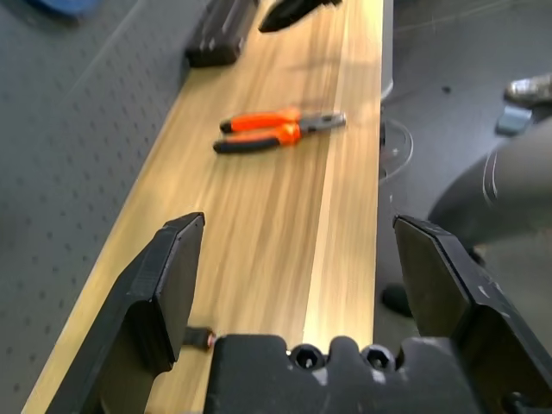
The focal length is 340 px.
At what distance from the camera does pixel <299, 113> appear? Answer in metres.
Its depth is about 0.419 metres.
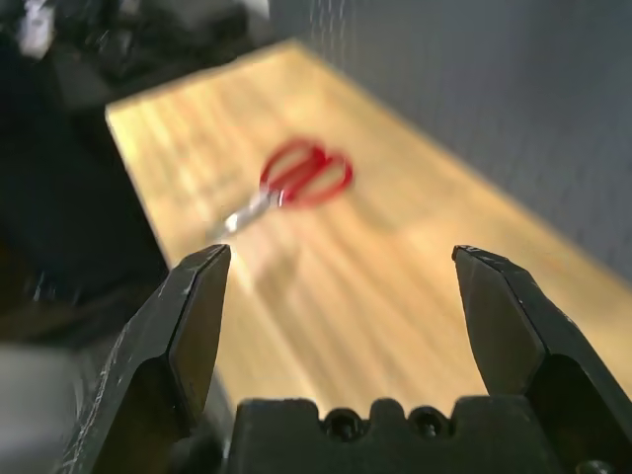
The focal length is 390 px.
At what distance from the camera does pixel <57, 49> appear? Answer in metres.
Its depth is about 0.586 metres.
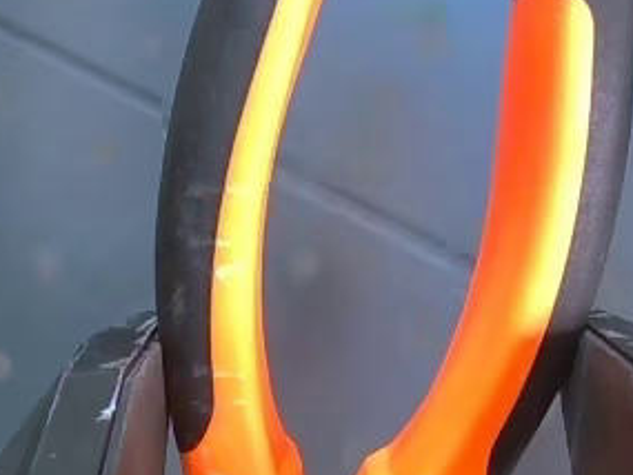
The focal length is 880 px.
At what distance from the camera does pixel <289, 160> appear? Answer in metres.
Its depth is about 0.172 metres.
